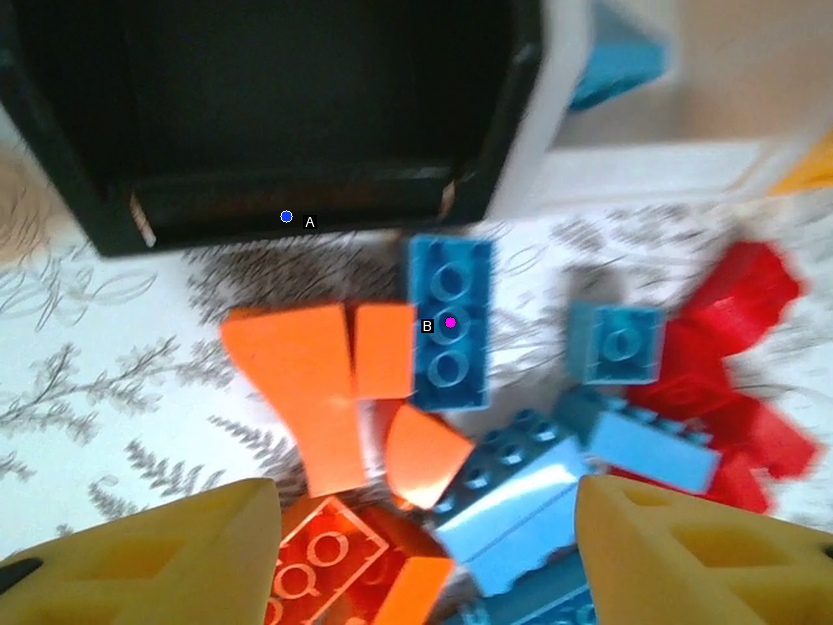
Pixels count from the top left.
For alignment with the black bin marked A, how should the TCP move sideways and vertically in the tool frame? Left 4.2 centimetres and up 3.2 centimetres.
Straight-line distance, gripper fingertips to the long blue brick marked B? Approx. 9.9 centimetres.
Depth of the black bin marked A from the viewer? Approx. 15.1 centimetres.
